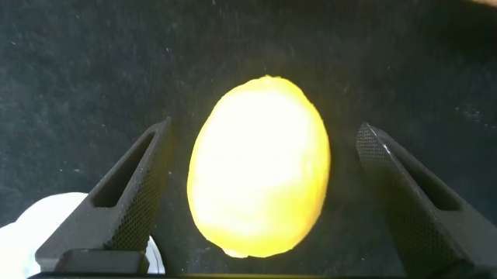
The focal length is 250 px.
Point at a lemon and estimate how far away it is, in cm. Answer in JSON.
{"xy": [261, 161], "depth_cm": 10.2}
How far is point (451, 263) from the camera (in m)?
0.07
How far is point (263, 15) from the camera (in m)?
0.13
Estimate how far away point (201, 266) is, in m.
0.17
